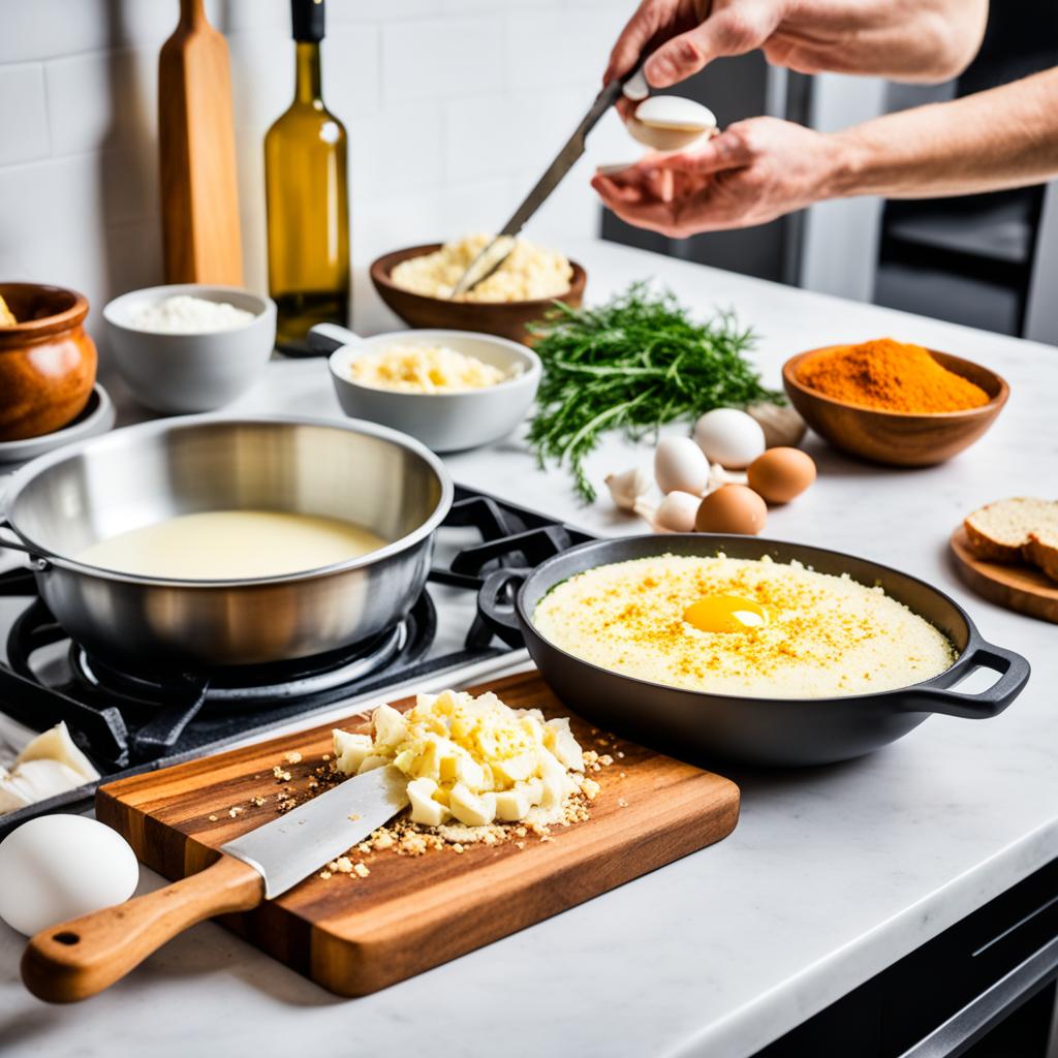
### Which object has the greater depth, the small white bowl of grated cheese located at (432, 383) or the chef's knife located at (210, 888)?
small white bowl of grated cheese

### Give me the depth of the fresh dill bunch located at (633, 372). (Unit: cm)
195.7

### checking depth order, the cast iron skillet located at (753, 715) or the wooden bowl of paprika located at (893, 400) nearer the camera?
cast iron skillet

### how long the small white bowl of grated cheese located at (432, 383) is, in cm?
19.6

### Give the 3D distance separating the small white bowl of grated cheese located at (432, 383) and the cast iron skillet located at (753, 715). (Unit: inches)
25.1

